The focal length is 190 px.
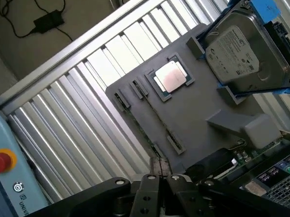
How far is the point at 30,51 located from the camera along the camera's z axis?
114.6cm

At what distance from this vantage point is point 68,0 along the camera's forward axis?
3.726 ft

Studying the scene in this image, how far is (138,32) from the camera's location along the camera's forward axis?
33.3cm

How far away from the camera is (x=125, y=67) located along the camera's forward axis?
0.335 metres

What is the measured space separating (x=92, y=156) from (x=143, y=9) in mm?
274

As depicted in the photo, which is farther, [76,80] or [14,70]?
[14,70]

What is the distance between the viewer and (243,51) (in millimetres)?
221

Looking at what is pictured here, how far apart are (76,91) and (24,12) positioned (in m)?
1.148

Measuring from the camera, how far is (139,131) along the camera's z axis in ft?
1.101

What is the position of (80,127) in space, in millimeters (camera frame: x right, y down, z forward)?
(-115, 34, 341)

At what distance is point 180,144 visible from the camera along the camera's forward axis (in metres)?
0.315

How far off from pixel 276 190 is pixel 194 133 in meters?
0.141

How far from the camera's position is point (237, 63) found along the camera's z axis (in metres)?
0.246

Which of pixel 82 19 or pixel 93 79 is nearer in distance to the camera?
pixel 93 79

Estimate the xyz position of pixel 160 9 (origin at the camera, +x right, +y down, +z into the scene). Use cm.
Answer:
(2.7, -17.2, 33.4)

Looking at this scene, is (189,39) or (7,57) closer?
(189,39)

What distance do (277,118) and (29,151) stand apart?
448mm
